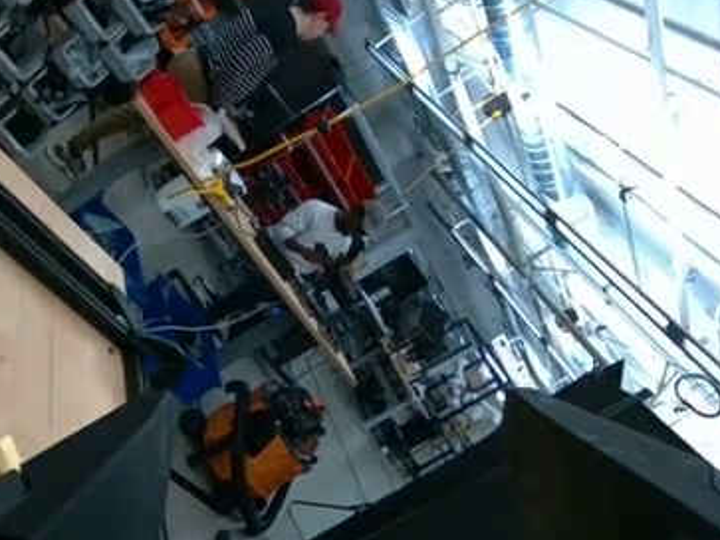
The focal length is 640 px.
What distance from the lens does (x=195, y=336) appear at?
3077 mm

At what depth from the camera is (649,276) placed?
15.622 ft

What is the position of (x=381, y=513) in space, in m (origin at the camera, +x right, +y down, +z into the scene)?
(0.089, 1.085, 2.850)

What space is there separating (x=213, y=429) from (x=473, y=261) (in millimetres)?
2816

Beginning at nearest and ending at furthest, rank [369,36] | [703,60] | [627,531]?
[627,531] < [703,60] < [369,36]

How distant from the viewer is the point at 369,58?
16.483 ft

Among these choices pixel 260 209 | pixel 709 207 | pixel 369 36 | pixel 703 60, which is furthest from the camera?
pixel 369 36

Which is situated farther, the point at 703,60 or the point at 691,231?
the point at 691,231

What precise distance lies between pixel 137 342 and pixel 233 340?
2600mm

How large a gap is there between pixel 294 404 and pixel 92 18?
1.651m

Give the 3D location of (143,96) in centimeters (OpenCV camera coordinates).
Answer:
(-73.8, -59.0, 213.3)

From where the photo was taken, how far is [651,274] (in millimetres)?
4766

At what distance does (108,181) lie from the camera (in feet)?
8.103

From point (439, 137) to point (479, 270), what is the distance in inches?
41.65

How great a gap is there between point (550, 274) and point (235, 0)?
354.7 centimetres

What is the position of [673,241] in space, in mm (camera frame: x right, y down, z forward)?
(2038, -181, 4556)

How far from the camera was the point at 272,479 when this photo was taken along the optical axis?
2675 millimetres

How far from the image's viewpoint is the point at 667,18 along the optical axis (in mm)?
3847

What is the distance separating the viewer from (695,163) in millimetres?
4151

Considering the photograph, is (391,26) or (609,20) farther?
(391,26)

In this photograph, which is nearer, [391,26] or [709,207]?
[709,207]

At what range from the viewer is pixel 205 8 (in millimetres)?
2077

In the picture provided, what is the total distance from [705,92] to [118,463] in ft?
14.369
